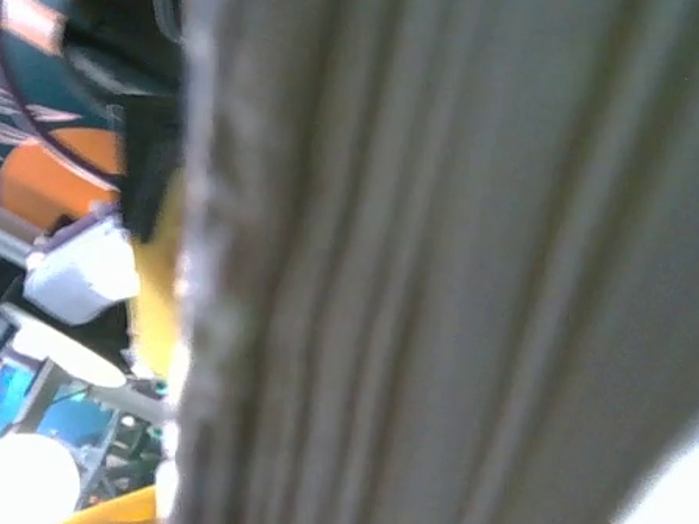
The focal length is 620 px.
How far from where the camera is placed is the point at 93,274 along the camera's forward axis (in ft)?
1.292

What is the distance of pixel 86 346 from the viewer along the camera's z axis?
46.3 cm

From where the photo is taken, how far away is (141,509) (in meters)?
0.076

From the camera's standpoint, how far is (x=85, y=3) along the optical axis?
22.6cm

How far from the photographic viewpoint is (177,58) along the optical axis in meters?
0.237
